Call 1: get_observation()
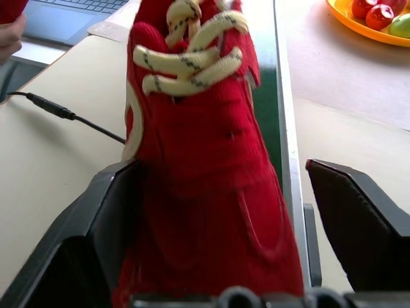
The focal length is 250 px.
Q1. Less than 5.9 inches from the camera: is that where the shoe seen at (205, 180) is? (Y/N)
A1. Y

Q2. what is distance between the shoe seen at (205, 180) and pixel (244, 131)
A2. Straight-line distance, the shoe seen at (205, 180) to pixel (244, 131): 0.8 inches.

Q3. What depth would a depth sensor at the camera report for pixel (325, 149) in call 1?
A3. The range from the camera to pixel (325, 149) in call 1 is 8.7 inches.

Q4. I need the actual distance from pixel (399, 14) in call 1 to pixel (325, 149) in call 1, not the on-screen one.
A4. The distance from pixel (399, 14) in call 1 to pixel (325, 149) in call 1 is 10.0 inches.

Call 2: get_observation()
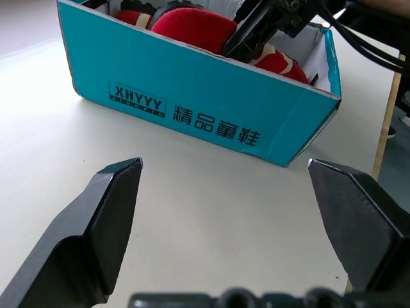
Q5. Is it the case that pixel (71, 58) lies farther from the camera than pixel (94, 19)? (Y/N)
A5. Y

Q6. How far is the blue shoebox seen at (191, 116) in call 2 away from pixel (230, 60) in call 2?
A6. The actual distance between the blue shoebox seen at (191, 116) in call 2 and pixel (230, 60) in call 2 is close to 2.4 inches.

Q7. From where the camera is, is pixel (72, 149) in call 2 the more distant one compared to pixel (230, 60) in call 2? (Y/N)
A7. Y

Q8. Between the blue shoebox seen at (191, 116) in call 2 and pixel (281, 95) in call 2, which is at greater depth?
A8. Of the pair the blue shoebox seen at (191, 116) in call 2 and pixel (281, 95) in call 2, the one farther out is the blue shoebox seen at (191, 116) in call 2.

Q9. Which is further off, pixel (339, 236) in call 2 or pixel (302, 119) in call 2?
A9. Between pixel (302, 119) in call 2 and pixel (339, 236) in call 2, the one that lies farther from the camera is pixel (302, 119) in call 2.

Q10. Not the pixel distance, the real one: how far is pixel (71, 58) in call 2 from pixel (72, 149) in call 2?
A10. The estimated distance from pixel (72, 149) in call 2 to pixel (71, 58) in call 2 is 3.0 inches.

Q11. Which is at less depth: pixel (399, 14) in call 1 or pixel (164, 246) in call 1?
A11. In the depth comparison of pixel (399, 14) in call 1 and pixel (164, 246) in call 1, the closer one is pixel (164, 246) in call 1.

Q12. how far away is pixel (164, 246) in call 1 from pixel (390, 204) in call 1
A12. Measured in 3D, the distance from pixel (390, 204) in call 1 to pixel (164, 246) in call 1 is 2.6 inches.

